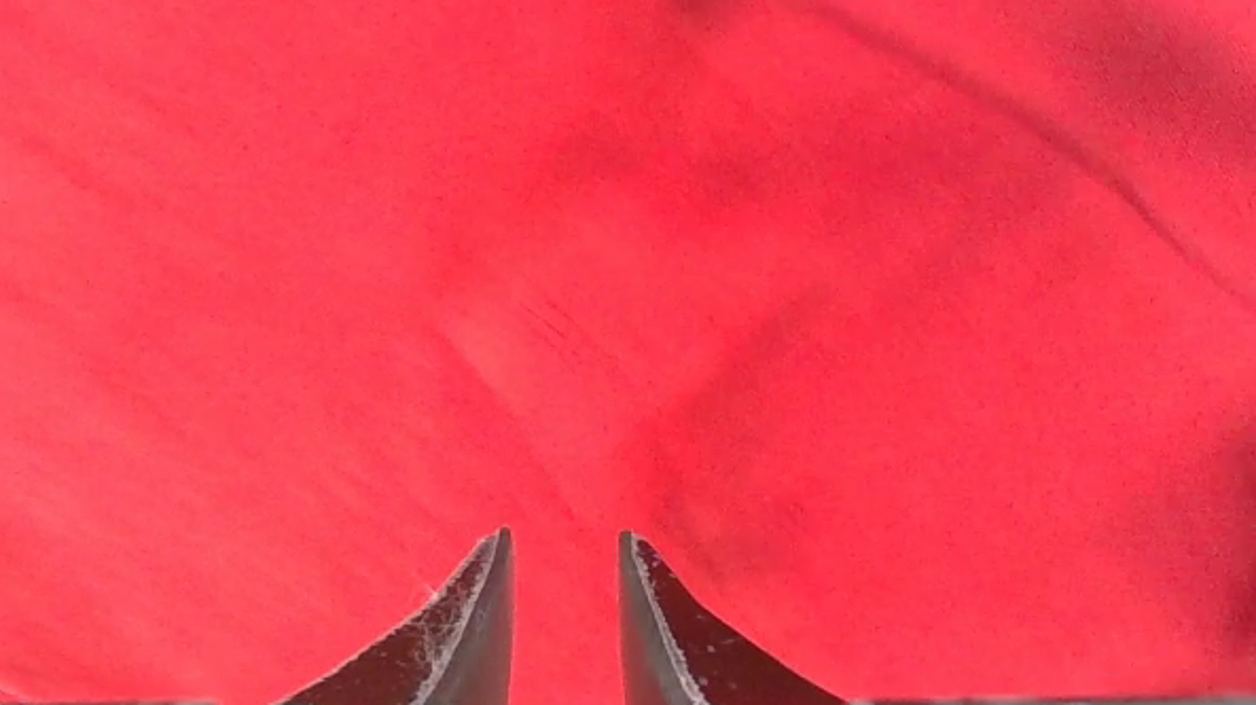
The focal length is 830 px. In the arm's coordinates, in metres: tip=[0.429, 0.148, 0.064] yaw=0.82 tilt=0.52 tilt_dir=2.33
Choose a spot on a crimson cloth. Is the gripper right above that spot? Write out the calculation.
Crimson cloth: at (816, 261)
Where the gripper would land: (558, 462)
Offset right in the picture ~ 0.055 m
Offset up in the picture ~ 0.046 m
Picture right, in the arm's axes = (cos(yaw), sin(yaw)) = (cos(0.82), sin(0.82)) = (0.682, 0.731)
Picture up, in the arm's axes = (-sin(yaw), cos(yaw)) = (-0.731, 0.682)
Move = offset right * picture right + offset up * picture up = 0.055 * (0.682, 0.731) + 0.046 * (-0.731, 0.682) = (0.004, 0.072) m
Goal = tip + move = (0.429, 0.148) + (0.004, 0.072) = (0.433, 0.220) m
Distance to move = sqrt(0.004**2 + 0.072**2) = 0.072 m
Lined up (within 0.02 m)? 0.072 >= 0.02, so no
